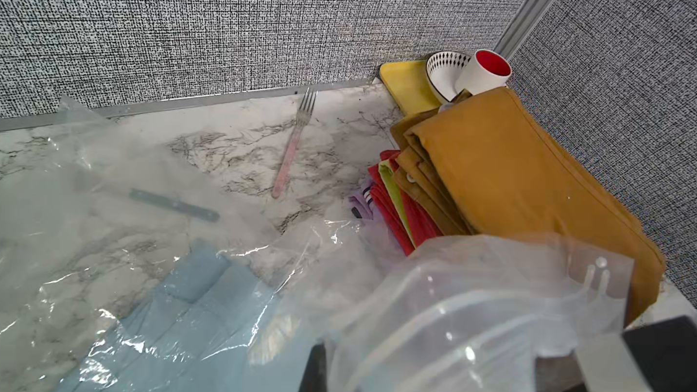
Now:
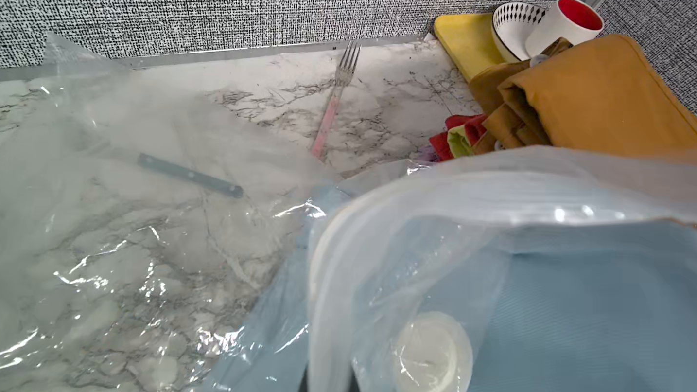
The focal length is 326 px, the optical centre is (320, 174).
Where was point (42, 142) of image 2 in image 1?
[45, 181]
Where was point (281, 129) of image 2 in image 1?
[251, 163]
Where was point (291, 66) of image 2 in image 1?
[258, 110]
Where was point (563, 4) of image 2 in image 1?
[480, 55]
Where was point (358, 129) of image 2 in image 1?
[316, 161]
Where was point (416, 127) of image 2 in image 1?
[364, 158]
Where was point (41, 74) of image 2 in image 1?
[41, 123]
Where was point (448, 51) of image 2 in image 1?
[391, 93]
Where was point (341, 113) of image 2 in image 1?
[301, 148]
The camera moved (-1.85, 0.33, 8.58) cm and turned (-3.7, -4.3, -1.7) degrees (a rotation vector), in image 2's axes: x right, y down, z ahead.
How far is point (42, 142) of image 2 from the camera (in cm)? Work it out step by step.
In image 1: (45, 181)
Lens distortion: small
Corrected for the turn = (45, 181) rotated by (3.7, 4.3, 1.7) degrees = (84, 153)
Parallax in x = 84 - 42 = 42 px
Pixels from centre = 84 - 320 = -236 px
Depth = (focal length × move right - pixels from centre × move ahead) / parallax = (326 × (-1.85) - (-236) × 8.58) / 42 = (-603.1 - (-2024.88)) / 42 = 1421.78 / 42 = 33.9 cm
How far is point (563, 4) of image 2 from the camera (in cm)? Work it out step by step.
In image 1: (480, 55)
Lens distortion: small, but non-square pixels can throw off triangulation
Depth by eye ≈ 53.7 cm
